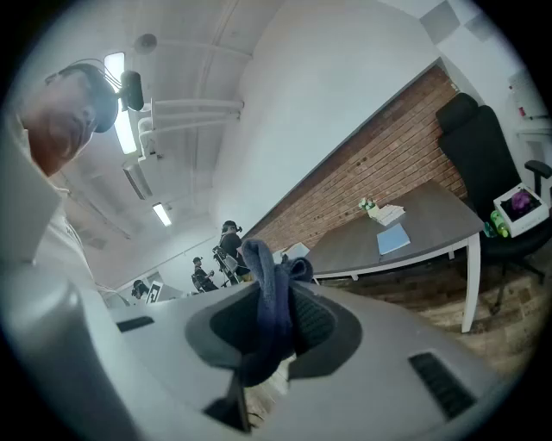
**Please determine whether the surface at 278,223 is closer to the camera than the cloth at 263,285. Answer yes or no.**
no

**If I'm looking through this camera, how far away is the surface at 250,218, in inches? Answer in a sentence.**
In this image, the depth of the surface at 250,218 is roughly 98.8 inches.

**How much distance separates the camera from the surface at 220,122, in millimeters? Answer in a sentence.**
The camera sees the surface at 220,122 at a depth of 1528 millimeters.

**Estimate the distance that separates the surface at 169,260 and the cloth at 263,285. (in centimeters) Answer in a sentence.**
Going straight from the surface at 169,260 to the cloth at 263,285 covers 487.6 centimeters.

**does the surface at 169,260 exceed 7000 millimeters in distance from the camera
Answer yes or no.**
no

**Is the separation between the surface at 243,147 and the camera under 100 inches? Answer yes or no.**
yes

